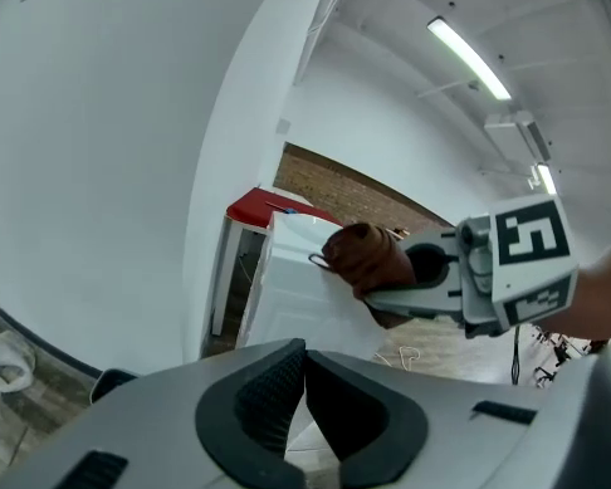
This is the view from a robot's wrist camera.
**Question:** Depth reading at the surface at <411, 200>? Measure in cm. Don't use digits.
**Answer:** three hundred three centimetres

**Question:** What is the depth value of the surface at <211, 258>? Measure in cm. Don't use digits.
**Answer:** sixty-six centimetres

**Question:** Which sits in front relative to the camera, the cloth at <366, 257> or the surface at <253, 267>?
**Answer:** the cloth at <366, 257>

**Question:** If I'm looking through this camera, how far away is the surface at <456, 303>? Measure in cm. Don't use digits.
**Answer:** thirteen centimetres

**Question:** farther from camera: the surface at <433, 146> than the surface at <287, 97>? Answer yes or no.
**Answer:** yes

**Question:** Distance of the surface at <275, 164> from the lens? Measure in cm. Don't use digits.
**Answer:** two hundred fifty-one centimetres

